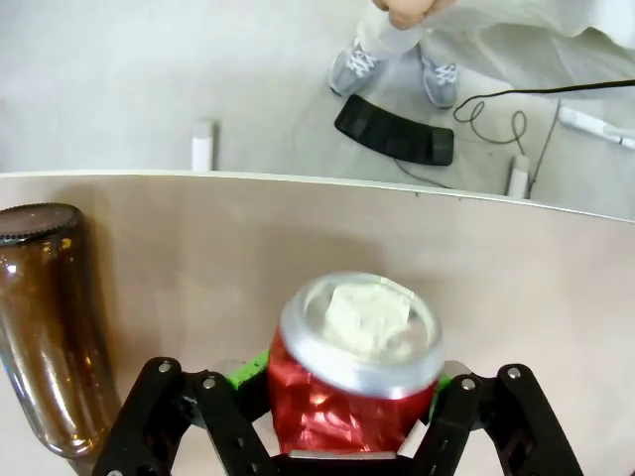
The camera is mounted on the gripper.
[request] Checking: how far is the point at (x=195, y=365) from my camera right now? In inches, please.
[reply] about 6.5 inches
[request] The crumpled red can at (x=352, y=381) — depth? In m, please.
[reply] about 0.092 metres
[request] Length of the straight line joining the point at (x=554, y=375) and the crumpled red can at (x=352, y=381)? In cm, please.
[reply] about 17.2 centimetres
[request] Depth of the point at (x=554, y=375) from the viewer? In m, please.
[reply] about 0.182 metres
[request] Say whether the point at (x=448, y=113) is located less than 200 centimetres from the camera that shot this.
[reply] yes
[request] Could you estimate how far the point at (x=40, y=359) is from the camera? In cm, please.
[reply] about 10.7 centimetres
